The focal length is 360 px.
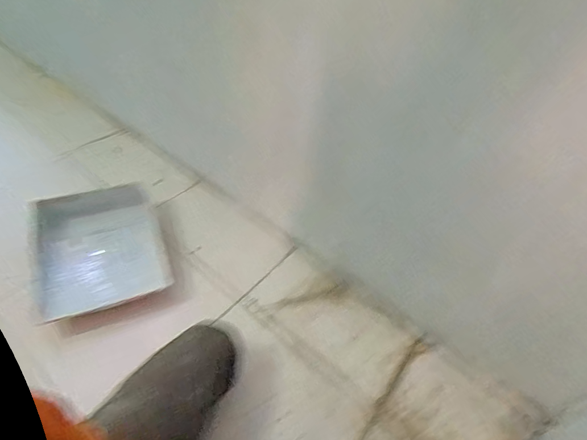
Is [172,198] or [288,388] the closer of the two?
[288,388]

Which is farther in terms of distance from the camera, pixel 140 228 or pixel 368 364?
pixel 140 228

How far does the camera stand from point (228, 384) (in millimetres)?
676

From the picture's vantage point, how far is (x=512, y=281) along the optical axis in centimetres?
71.0

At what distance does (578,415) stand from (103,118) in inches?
61.29

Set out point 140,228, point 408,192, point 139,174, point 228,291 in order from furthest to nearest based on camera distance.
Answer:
point 139,174
point 140,228
point 228,291
point 408,192

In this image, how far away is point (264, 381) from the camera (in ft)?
2.601

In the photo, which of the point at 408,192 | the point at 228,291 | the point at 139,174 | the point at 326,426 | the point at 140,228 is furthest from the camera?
the point at 139,174

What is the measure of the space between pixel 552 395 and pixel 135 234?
106.8 cm

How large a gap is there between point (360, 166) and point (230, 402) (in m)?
0.602

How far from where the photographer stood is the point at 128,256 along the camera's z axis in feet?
3.226

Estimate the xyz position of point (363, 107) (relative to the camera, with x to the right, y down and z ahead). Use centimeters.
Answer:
(14.8, -23.9, 77.0)

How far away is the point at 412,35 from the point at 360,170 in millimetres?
319

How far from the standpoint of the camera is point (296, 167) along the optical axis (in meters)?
0.940

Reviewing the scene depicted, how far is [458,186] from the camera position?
0.755 metres

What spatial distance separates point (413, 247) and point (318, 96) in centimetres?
40.7

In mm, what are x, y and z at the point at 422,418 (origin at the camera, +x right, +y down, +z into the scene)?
(274, 422, 772)

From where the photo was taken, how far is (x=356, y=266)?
0.938m

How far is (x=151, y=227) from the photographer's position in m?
1.044

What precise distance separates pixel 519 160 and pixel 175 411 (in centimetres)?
73.8

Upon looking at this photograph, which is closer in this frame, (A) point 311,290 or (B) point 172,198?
(A) point 311,290

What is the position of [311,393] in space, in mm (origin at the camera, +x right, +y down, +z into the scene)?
(38, 371, 778)

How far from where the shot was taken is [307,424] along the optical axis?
73.7 centimetres
